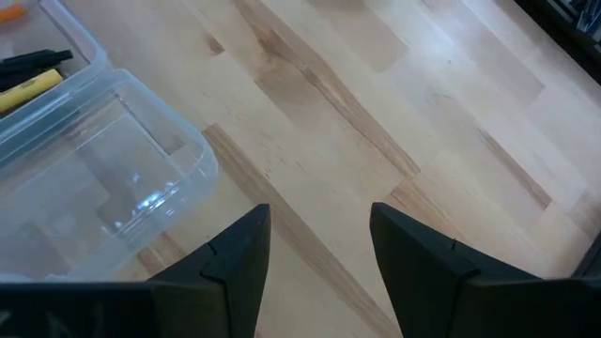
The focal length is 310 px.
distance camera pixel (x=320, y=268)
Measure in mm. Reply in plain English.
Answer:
Seen from the camera, pixel (x=320, y=268) lies at a depth of 216 mm.
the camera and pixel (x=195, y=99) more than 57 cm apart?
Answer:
nope
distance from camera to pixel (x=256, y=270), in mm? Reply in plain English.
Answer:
Along the camera's viewing axis, pixel (x=256, y=270) is 82 mm out.
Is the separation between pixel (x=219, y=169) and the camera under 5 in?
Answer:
nope
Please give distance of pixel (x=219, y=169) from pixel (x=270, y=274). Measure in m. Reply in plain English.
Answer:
In the real scene, pixel (x=219, y=169) and pixel (x=270, y=274) are separated by 0.082 m, point to point.
